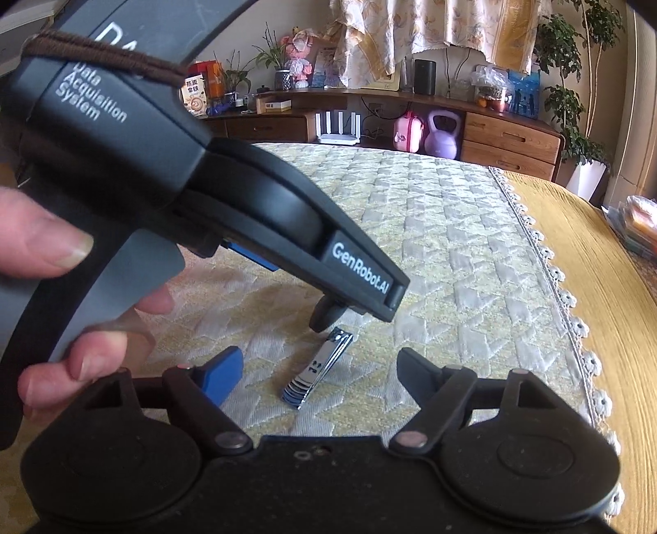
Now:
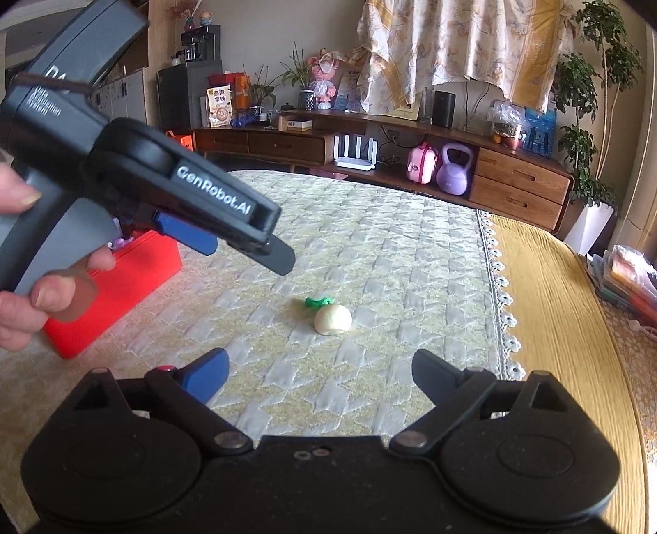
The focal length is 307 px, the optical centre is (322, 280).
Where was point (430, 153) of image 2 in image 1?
[416, 121]
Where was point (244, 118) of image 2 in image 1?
[220, 105]
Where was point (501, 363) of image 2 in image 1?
[566, 320]
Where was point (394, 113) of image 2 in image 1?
[374, 85]
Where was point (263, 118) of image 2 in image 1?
[239, 103]
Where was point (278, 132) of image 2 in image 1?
[256, 115]
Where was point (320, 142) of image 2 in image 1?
[302, 121]
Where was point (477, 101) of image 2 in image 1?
[458, 67]
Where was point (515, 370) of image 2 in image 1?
[580, 326]
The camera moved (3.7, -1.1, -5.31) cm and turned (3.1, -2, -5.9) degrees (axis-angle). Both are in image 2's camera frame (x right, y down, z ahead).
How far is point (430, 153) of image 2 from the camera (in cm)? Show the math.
In image 1: (416, 121)
Lens distortion: too large to triangulate
Estimated depth ≈ 142.5 cm
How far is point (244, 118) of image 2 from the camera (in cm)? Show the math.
In image 1: (220, 105)
Lens distortion: too large to triangulate
Estimated depth ≈ 193.6 cm
